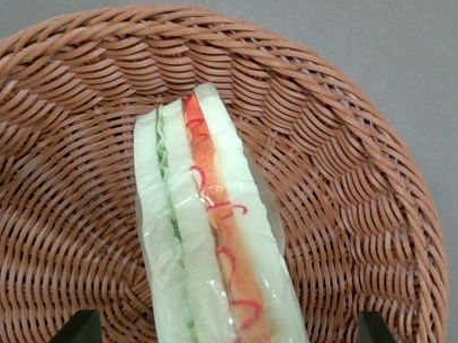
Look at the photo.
In the left-right direction, how far is the sandwich at 212,258 from the fingers? Measure in cm.
left: 0.7 cm

Up-down offset from the TCP line to the sandwich at 212,258, per the wrist camera? Measure in cm.
up: 2.5 cm

